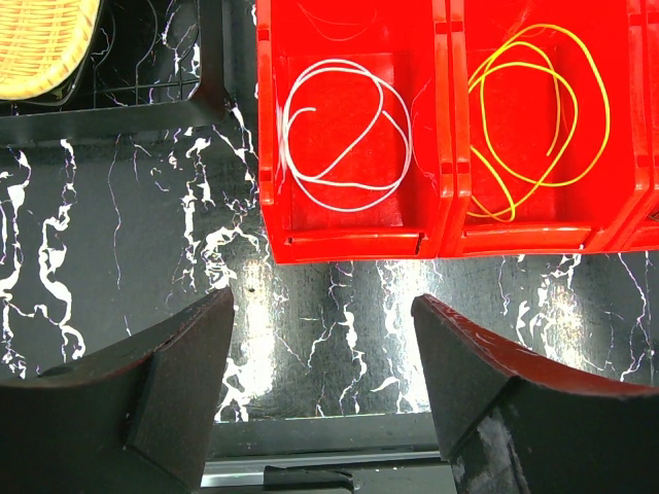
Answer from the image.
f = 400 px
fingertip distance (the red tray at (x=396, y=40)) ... 0.242 m
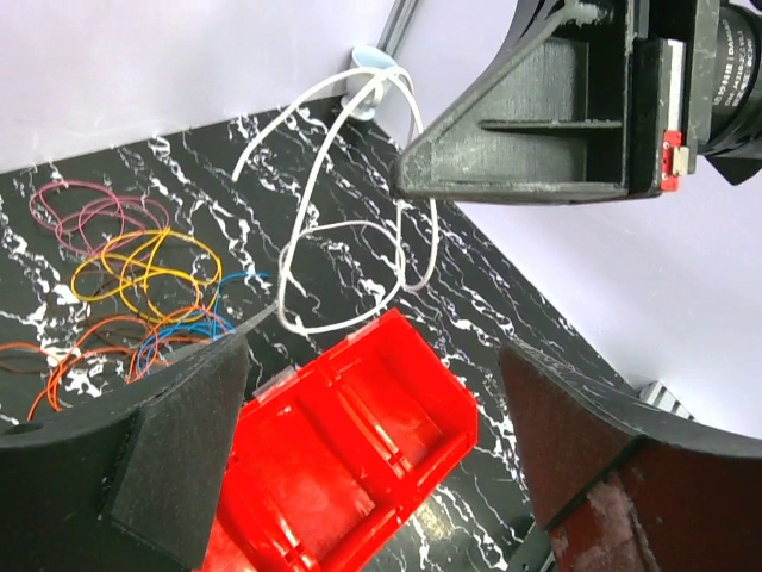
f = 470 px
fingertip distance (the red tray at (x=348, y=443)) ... 0.358 m
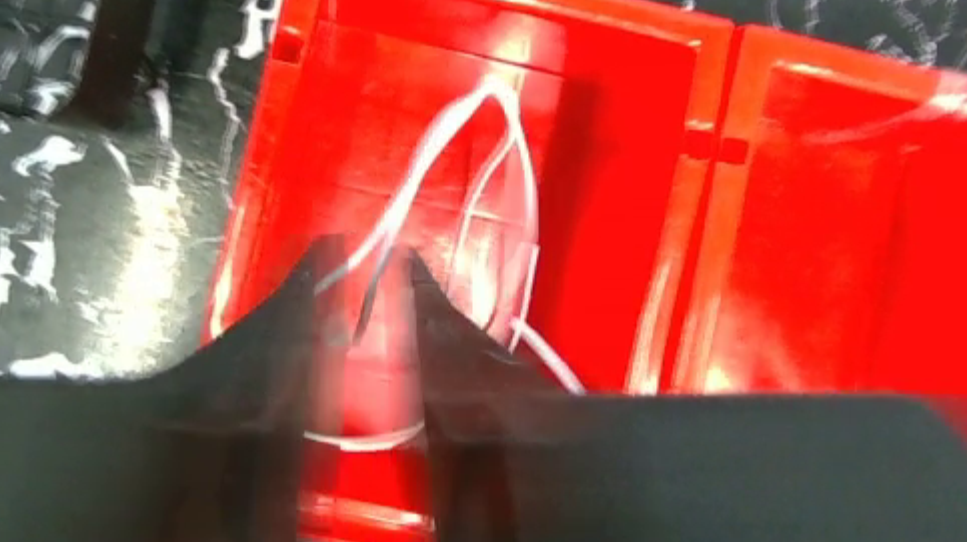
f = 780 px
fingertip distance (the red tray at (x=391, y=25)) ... 0.128 m
